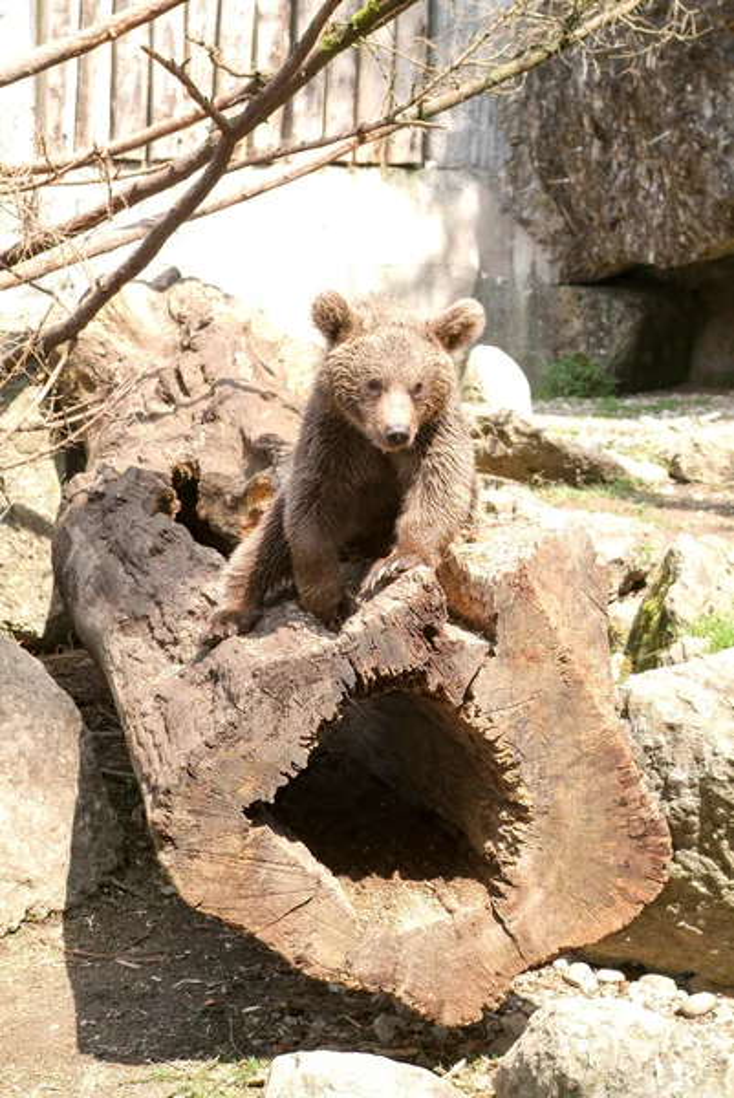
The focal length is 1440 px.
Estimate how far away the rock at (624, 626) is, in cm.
660.2
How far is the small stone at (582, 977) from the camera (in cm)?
476.2
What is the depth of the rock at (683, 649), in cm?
553.5
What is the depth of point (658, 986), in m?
4.730
